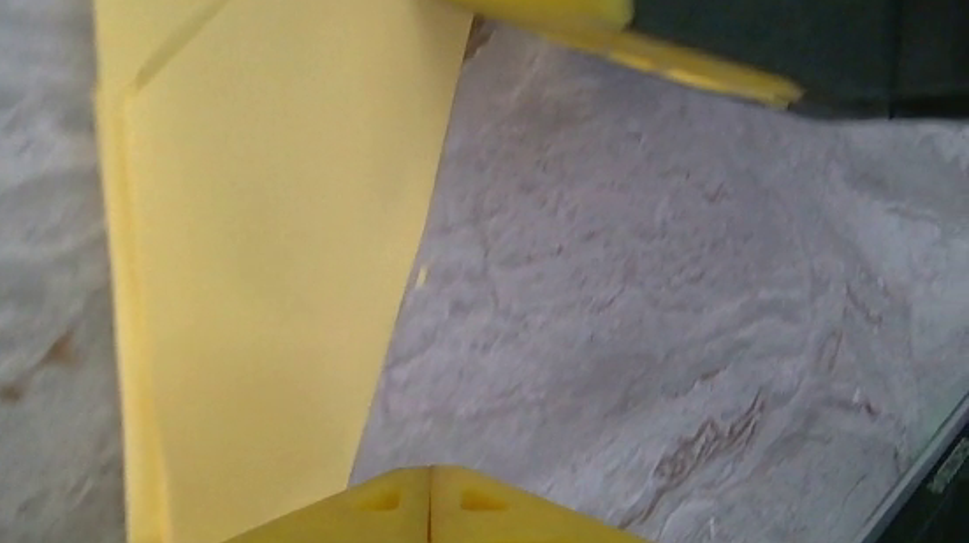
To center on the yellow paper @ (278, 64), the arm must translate left.
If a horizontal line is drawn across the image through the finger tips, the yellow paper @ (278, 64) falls above it.
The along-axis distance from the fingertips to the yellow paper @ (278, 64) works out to 1.4 inches.
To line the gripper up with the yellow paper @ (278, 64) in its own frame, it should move 0.9 inches to the left and 2.0 inches up.
